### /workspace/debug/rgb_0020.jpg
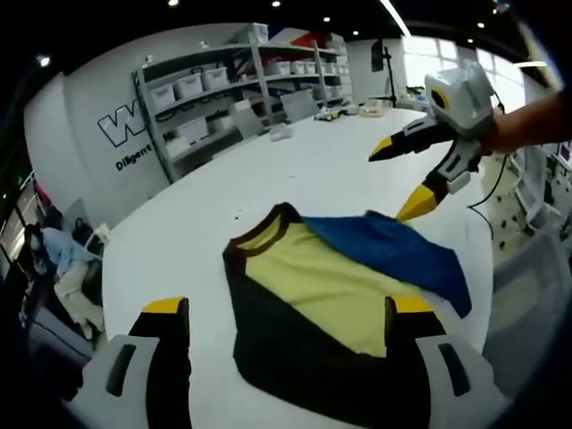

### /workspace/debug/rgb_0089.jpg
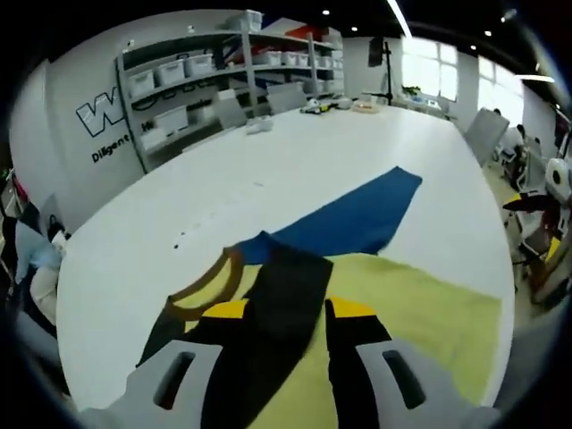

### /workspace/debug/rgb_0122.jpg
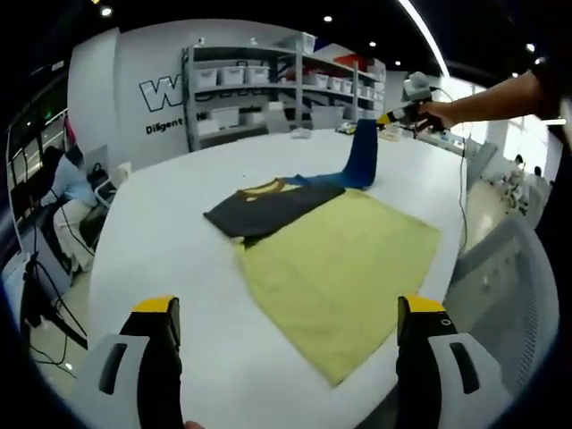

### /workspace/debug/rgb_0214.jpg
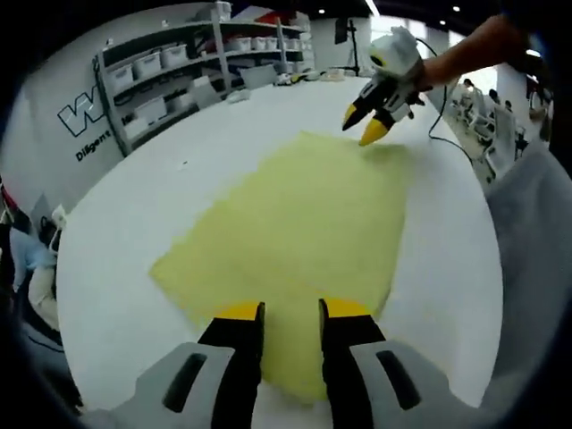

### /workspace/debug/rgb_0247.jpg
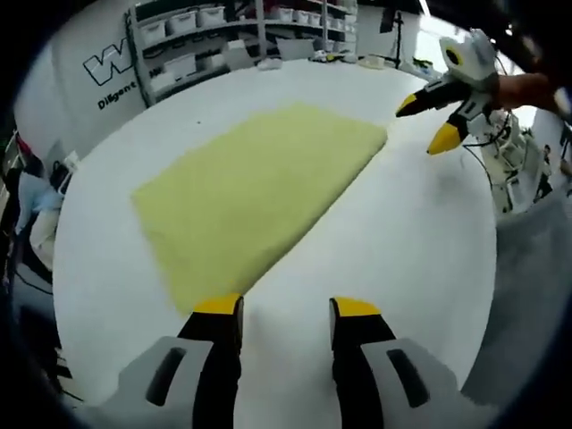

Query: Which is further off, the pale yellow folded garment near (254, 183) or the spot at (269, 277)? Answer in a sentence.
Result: Comparing the pale yellow folded garment near (254, 183) with the spot at (269, 277), the object at greater depth is the pale yellow folded garment near (254, 183).
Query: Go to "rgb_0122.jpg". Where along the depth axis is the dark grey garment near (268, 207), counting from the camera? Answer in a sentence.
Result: The camera is separated from the dark grey garment near (268, 207) by 0.402 metres.
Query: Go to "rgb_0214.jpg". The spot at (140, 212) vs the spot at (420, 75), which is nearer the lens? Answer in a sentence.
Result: Of the spot at (140, 212) and the spot at (420, 75), the shallower in depth is the spot at (420, 75).
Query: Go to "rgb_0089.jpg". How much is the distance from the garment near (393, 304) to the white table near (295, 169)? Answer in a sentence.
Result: The actual distance between the garment near (393, 304) and the white table near (295, 169) is close to 0.377 metres.
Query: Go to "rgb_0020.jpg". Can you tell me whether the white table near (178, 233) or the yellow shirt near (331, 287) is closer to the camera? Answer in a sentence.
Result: From the camera's viewpoint, the closer of the white table near (178, 233) and the yellow shirt near (331, 287) is the yellow shirt.
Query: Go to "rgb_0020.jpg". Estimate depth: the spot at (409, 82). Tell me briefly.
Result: The spot at (409, 82) sits 3.350 metres from the camera.
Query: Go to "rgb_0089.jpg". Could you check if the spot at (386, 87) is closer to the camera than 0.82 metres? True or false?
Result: false
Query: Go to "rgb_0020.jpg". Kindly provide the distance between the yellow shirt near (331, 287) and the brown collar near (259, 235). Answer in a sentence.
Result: From the yellow shirt near (331, 287) to the brown collar near (259, 235) it is 0.180 metres.
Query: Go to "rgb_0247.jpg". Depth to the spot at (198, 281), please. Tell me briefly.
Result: The scene depth at the spot at (198, 281) is 0.143 metres.
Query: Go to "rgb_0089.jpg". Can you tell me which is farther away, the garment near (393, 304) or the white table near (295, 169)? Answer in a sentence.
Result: Of the garment near (393, 304) and the white table near (295, 169), the camera is farther from the white table.
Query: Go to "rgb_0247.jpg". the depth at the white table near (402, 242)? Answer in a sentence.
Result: The camera is separated from the white table near (402, 242) by 0.164 metres.
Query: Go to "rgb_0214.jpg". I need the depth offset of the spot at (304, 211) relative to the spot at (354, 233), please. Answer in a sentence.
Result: Relative to the camera, the spot at (304, 211) is deeper than the spot at (354, 233) by 0.029 metres.
